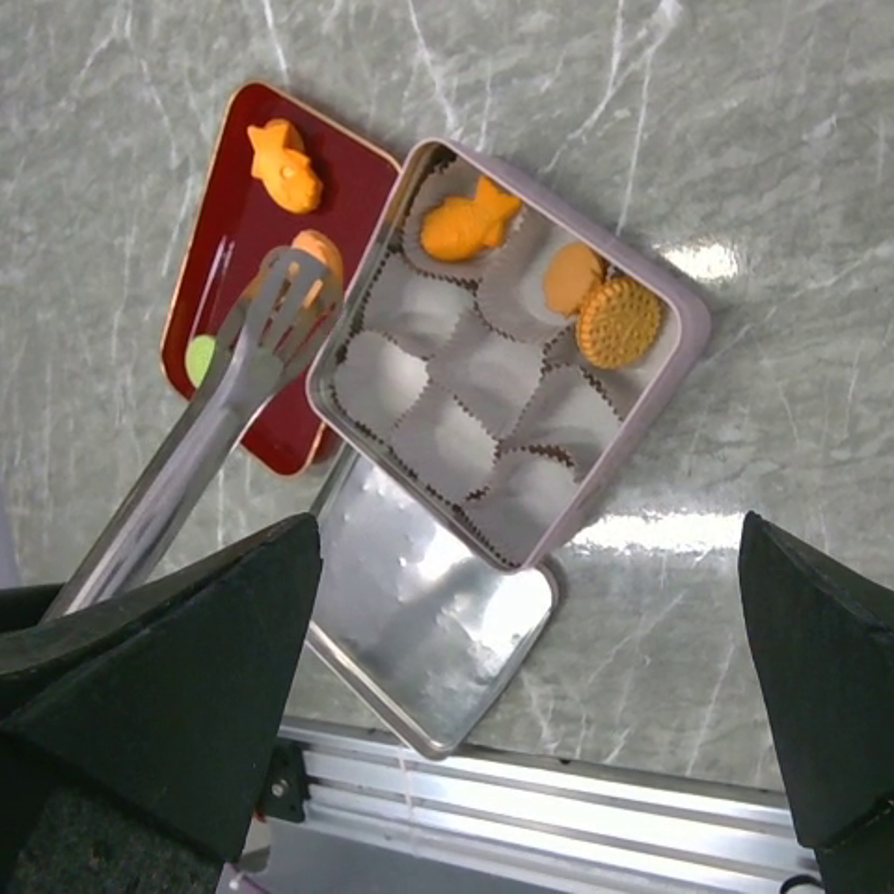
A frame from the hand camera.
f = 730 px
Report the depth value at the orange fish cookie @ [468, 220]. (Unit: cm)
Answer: 42.2 cm.
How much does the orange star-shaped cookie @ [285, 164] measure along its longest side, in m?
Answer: 0.061 m.
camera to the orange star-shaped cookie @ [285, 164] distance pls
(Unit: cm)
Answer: 47.4 cm.
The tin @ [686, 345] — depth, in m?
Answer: 0.359 m.
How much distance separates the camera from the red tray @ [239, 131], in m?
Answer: 0.494 m.
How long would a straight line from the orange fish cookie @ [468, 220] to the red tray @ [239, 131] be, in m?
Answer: 0.198 m.
